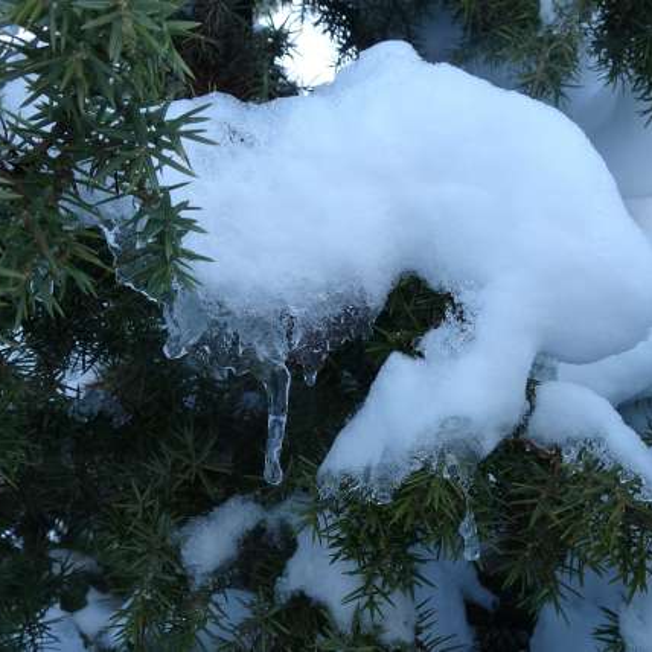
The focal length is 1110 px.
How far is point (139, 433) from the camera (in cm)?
54.8
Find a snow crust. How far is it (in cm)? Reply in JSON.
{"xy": [433, 226], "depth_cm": 43.0}
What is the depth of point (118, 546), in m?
0.49
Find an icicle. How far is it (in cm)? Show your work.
Pixel: (276, 421)
Opposite edges: (271, 483), (279, 363)
Apparent size = sqrt((279 - 271)^2 + (483 - 363)^2) = 120 px
Actual size: about 4.8 cm
Depth = focal length * actual size / apparent size = 1110 * 4.8 / 120 = 44.4 cm
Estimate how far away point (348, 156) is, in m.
0.43
